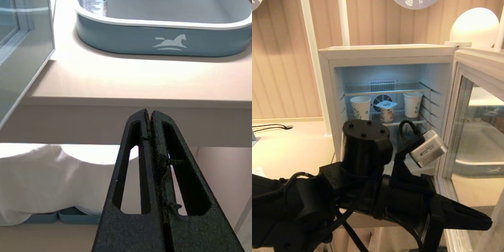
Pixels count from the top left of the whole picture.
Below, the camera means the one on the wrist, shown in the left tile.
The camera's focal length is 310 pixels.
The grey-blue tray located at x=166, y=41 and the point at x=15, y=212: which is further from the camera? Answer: the point at x=15, y=212
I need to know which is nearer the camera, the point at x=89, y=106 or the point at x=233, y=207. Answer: the point at x=89, y=106
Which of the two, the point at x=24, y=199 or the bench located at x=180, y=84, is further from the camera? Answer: the point at x=24, y=199
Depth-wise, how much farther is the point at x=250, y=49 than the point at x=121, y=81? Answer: 3.9 inches
